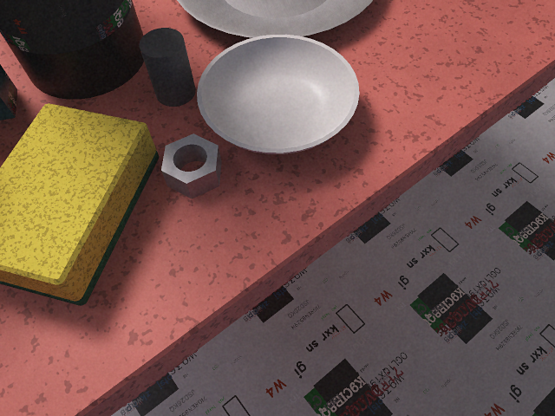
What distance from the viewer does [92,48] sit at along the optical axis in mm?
304

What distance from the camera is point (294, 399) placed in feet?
2.811

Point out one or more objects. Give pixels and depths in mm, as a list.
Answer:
- nut (187,155): 295 mm
- cylinder (168,66): 296 mm

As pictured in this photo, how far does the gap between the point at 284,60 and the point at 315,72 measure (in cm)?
2.4

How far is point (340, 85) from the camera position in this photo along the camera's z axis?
1.027ft

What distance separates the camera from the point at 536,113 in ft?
3.895

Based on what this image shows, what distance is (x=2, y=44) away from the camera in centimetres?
36.4

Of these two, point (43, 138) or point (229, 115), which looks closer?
point (43, 138)

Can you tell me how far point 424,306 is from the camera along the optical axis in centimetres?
93.9

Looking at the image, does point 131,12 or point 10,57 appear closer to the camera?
point 131,12

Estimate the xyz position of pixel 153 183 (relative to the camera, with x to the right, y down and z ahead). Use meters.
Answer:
(-0.077, -0.015, 0.294)

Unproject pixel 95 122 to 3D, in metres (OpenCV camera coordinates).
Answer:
(-0.106, -0.050, 0.277)

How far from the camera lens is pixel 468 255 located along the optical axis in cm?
99.4

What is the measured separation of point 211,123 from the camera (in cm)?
28.7

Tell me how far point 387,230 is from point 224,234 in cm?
80.1

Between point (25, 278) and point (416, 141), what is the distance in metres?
0.238

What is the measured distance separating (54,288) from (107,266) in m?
0.035

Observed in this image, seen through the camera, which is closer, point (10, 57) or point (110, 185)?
point (110, 185)
